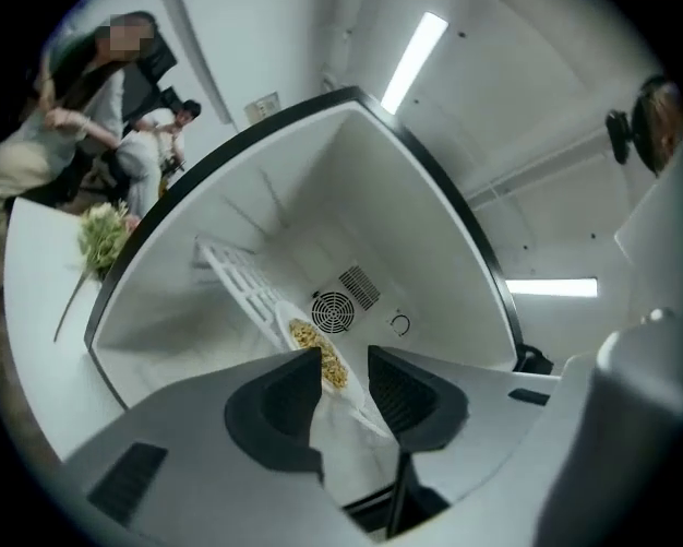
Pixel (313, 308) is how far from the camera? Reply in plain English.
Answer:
The depth of pixel (313, 308) is 11.6 in.
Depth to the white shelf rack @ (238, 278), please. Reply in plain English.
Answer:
The image puts the white shelf rack @ (238, 278) at a depth of 5.7 in.
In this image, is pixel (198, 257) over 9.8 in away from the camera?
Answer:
No.
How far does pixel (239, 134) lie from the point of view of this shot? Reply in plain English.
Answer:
The z-distance from the camera to pixel (239, 134) is 3.7 in.
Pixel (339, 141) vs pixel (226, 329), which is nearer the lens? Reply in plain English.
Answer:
Depth-wise, of pixel (339, 141) and pixel (226, 329), the nearer is pixel (339, 141).
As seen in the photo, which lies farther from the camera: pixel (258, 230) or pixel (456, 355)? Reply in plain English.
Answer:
Comparing how far pixel (258, 230) and pixel (456, 355) are from the camera, the farther is pixel (456, 355).
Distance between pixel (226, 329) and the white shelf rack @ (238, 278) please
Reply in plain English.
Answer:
The segment joining pixel (226, 329) and the white shelf rack @ (238, 278) has a length of 7.6 in.
